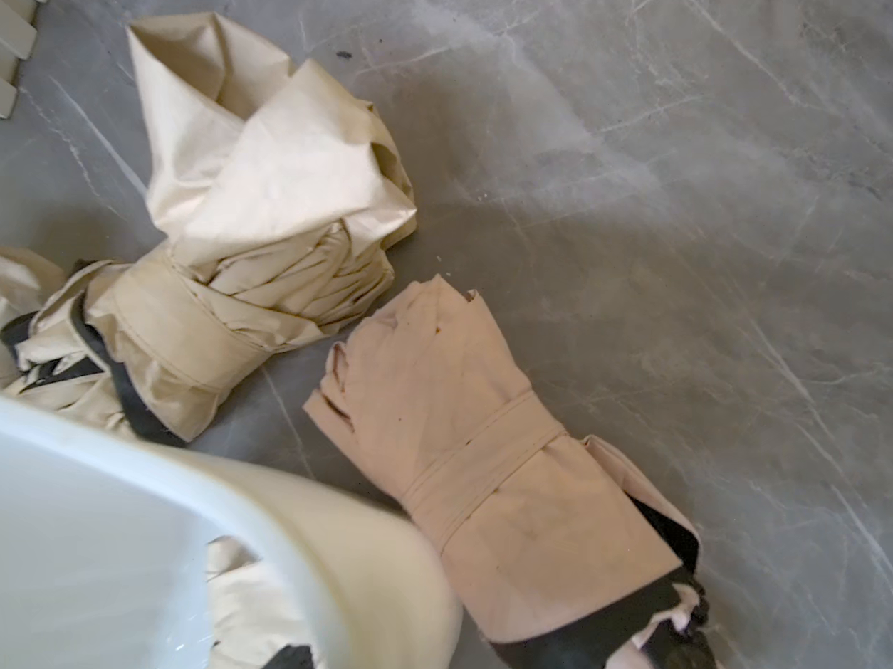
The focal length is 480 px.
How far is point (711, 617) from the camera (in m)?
0.194
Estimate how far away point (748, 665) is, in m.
0.189
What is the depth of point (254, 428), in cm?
24.1
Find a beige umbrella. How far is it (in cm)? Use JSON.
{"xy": [557, 532], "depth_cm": 15.1}
